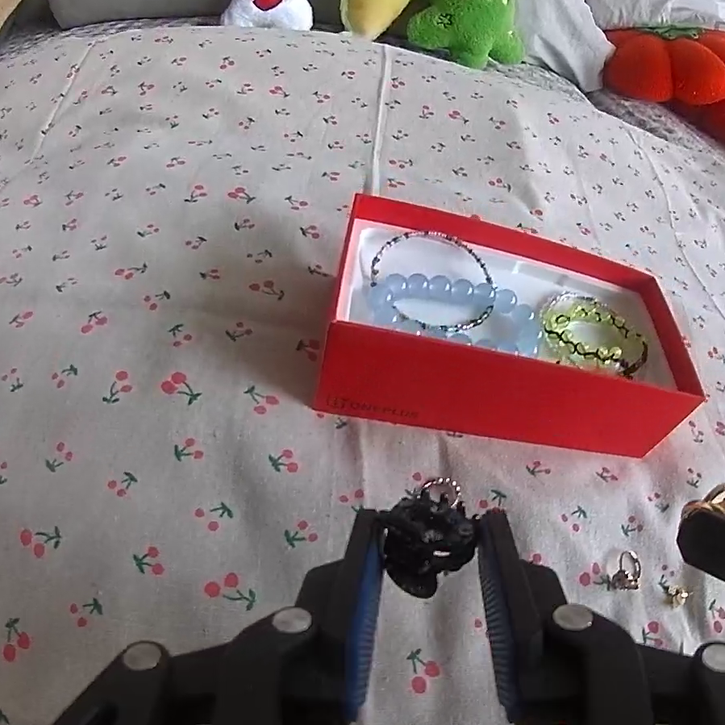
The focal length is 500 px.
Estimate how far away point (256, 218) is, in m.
0.25
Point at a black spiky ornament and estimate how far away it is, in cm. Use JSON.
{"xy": [423, 556], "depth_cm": 11.0}
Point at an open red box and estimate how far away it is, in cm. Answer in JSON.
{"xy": [504, 407], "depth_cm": 19.9}
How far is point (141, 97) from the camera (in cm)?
28.4
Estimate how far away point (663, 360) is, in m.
0.23
